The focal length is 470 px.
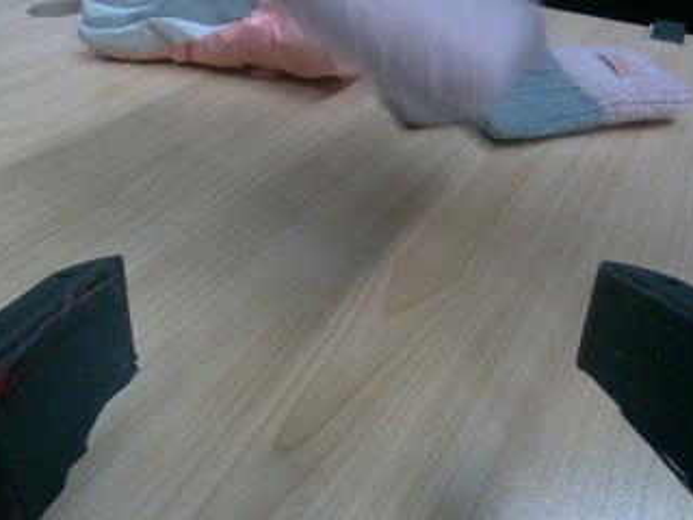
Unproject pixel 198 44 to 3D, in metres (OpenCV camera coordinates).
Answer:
(-0.090, -0.131, 0.278)

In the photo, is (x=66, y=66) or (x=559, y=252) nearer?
(x=559, y=252)

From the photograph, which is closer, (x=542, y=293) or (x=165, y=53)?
(x=542, y=293)

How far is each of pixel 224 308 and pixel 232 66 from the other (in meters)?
0.19

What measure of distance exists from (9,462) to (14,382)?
1.0 cm

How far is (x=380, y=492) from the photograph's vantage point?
0.387 feet

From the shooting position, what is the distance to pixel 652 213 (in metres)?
0.21

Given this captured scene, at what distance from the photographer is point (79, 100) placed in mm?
260

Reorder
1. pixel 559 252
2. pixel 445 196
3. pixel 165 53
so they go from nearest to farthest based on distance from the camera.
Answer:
pixel 559 252 < pixel 445 196 < pixel 165 53

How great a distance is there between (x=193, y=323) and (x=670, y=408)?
12.6 centimetres

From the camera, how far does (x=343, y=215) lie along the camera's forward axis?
197mm

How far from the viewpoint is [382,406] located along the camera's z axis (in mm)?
135

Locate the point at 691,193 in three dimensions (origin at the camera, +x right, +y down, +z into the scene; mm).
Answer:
(155, -30, 221)

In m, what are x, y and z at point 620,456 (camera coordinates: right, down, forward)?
(0.073, 0.052, 0.130)

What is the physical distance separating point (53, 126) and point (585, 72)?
11.67 inches

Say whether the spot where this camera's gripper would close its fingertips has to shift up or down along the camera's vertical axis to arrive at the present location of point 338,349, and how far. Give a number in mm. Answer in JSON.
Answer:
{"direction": "down", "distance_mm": 21}

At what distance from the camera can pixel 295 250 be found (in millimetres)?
180

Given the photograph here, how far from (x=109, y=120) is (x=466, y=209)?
0.19 metres

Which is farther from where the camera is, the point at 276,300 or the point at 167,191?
the point at 167,191

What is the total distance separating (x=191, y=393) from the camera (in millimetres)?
134

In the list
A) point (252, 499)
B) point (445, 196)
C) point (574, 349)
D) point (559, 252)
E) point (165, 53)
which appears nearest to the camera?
point (252, 499)

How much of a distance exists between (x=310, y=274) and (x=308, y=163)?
0.07 metres

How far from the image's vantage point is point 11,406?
0.192 feet

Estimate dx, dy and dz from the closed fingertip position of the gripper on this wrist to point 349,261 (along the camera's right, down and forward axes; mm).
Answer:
(0, -7, 63)

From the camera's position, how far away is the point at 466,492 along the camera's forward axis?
0.393 feet

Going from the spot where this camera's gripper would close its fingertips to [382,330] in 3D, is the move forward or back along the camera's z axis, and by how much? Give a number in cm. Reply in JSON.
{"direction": "forward", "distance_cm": 4.1}

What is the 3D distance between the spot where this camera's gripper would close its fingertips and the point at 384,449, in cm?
4.6
